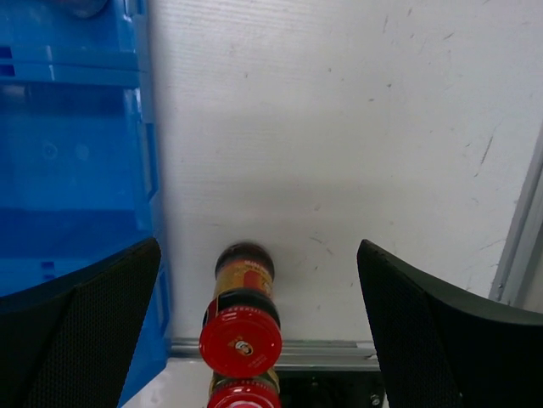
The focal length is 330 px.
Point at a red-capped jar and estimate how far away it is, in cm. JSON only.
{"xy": [240, 337], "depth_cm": 25.9}
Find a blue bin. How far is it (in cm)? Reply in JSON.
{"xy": [80, 197], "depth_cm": 35.1}
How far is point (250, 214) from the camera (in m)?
0.370
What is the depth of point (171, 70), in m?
0.318
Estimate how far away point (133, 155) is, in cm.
28.9
